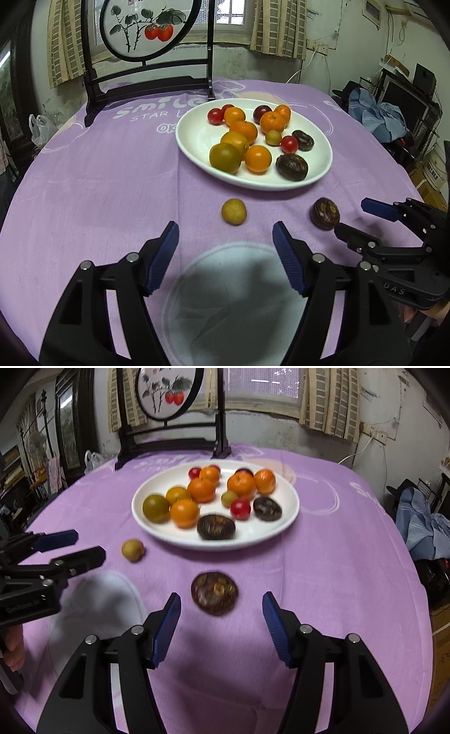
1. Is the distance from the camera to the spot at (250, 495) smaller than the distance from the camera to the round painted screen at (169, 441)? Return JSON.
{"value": true}
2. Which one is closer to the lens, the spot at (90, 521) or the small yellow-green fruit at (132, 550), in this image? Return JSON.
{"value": "small yellow-green fruit at (132, 550)"}
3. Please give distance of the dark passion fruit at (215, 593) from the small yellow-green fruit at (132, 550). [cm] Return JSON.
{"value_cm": 11}
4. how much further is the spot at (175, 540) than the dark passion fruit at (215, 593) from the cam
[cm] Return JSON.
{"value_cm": 2}
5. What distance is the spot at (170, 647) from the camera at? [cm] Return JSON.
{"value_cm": 13}
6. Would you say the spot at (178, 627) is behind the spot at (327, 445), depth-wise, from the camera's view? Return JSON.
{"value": false}
